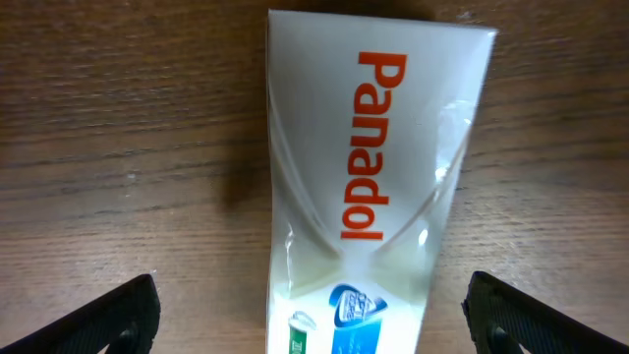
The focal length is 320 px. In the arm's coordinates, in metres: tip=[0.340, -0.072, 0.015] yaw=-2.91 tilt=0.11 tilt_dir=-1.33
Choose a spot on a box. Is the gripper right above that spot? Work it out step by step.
Box: pixel (378, 167)
Going straight down, the gripper lands at: (312, 291)
Error right in the image ≈ 0.016 m
Error up in the image ≈ 0.040 m
Image right, in the arm's axes = (cos(yaw), sin(yaw)) = (cos(-2.91), sin(-2.91)) = (-0.973, -0.230)
Image up, in the arm's axes = (-sin(yaw), cos(yaw)) = (0.230, -0.973)
Move = error right * image right + error up * image up = 0.016 * (-0.973, -0.230) + 0.040 * (0.230, -0.973) = (-0.006, -0.043) m
Target = tip + move = (0.340, -0.072) + (-0.006, -0.043) = (0.334, -0.115) m
Distance to move = sqrt((-0.006)^2 + (-0.043)^2) = 0.043 m
Lined up (within 0.02 m)? 0.043 >= 0.02, so no
